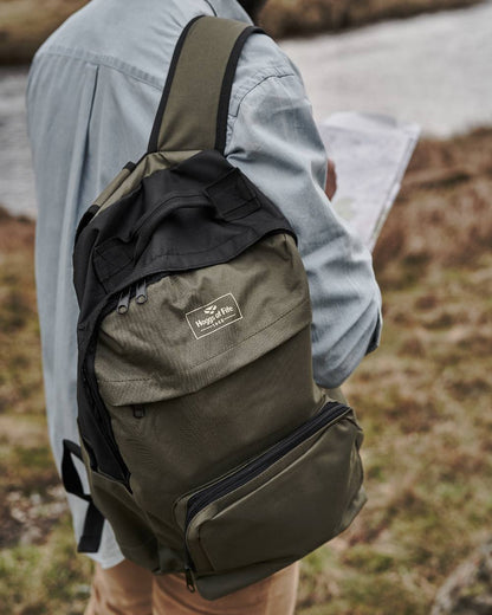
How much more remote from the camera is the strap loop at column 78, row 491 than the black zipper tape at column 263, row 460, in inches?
7.3

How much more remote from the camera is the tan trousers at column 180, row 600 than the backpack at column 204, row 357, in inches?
10.0

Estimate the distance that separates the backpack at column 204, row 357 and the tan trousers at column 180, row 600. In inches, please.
15.6

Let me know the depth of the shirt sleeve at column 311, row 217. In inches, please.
45.1

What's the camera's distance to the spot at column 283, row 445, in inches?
45.4

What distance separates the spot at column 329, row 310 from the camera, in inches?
46.7

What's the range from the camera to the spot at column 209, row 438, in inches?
43.6

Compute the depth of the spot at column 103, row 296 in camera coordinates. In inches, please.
42.8

